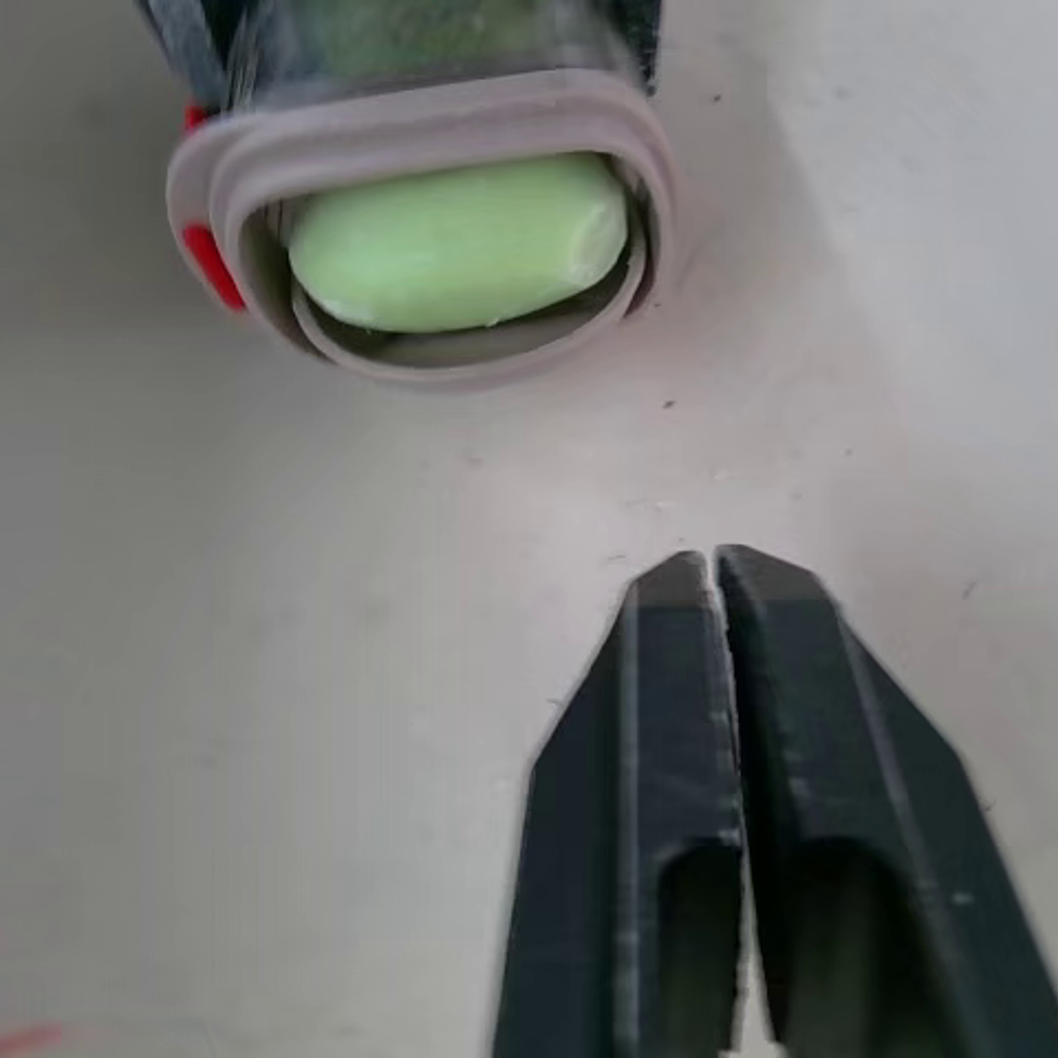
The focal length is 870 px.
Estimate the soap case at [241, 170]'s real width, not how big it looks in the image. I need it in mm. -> approx. 38 millimetres
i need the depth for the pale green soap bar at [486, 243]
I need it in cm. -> approx. 10.8 centimetres
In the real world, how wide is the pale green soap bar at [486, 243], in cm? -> approx. 2.0 centimetres
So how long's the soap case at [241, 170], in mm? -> approx. 72 millimetres
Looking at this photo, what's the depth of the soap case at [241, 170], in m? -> approx. 0.108 metres
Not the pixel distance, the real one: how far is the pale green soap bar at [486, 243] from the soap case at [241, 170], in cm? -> approx. 3.2 centimetres
